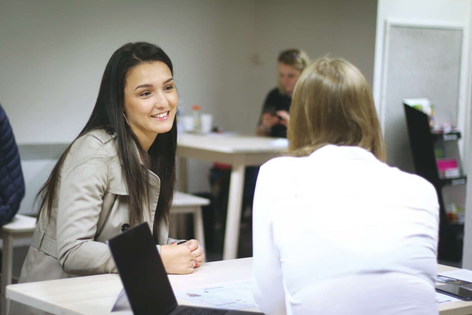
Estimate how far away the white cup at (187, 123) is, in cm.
513.7
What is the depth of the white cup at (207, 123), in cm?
510.9
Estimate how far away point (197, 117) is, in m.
5.184
